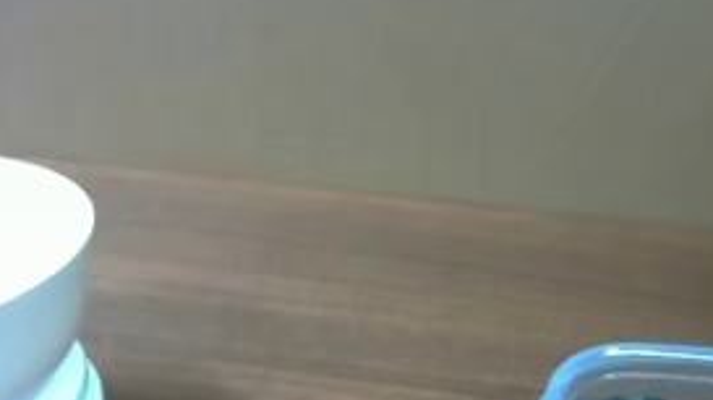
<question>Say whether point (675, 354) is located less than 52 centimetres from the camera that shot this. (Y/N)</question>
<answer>Y</answer>
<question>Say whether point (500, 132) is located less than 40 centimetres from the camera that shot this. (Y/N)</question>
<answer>N</answer>
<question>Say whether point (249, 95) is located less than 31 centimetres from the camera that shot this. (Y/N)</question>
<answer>N</answer>
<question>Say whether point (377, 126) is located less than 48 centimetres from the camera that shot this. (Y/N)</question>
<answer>N</answer>
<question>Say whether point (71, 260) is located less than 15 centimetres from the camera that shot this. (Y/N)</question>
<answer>N</answer>
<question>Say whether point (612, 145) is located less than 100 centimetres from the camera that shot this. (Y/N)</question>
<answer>Y</answer>
